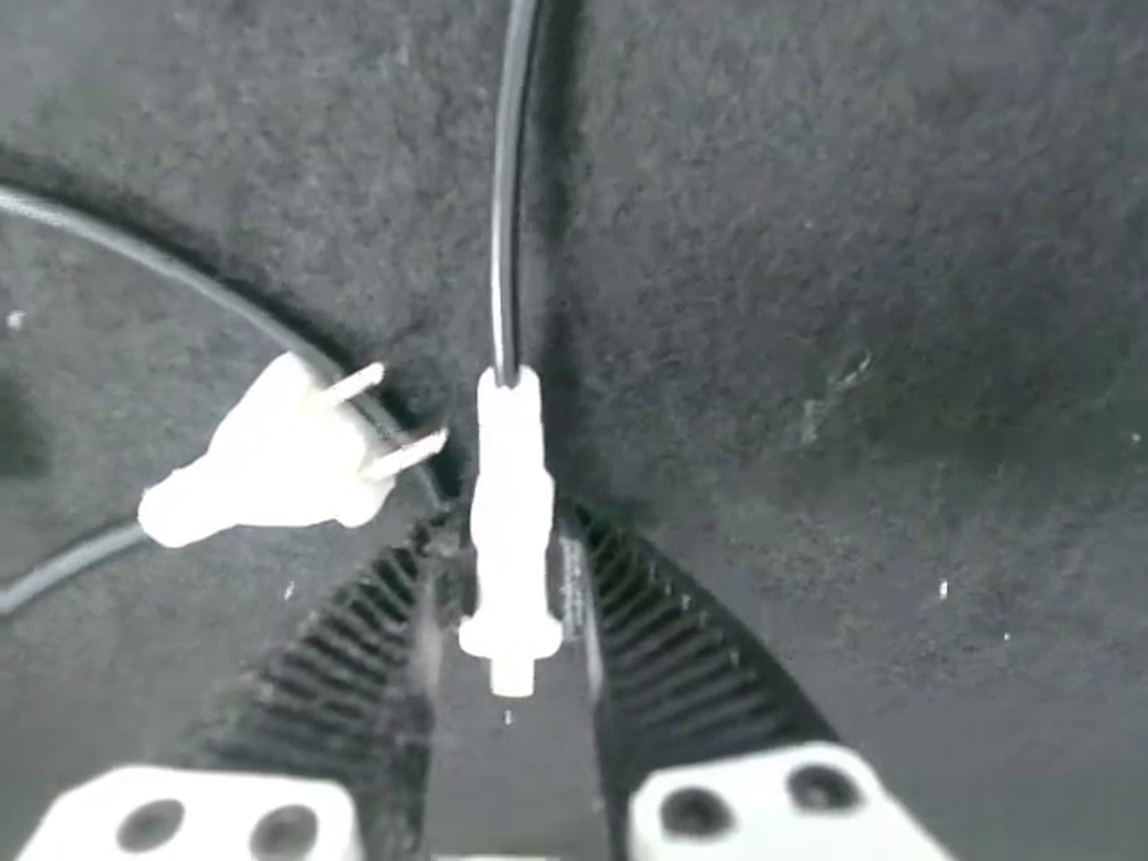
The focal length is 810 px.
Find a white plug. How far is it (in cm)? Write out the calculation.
Location: (296, 458)
Opposite edges: (228, 414), (333, 519)
Size in pixels = sqrt((333 - 228)^2 + (519 - 414)^2) = 148 px
Real size ≈ 2.1 cm
Distance = focal length * real size / size in pixels = 810 * 2.1 / 148 = 11.5 cm
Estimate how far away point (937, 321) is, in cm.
10.6
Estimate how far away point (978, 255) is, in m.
0.101
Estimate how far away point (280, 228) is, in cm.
10.4
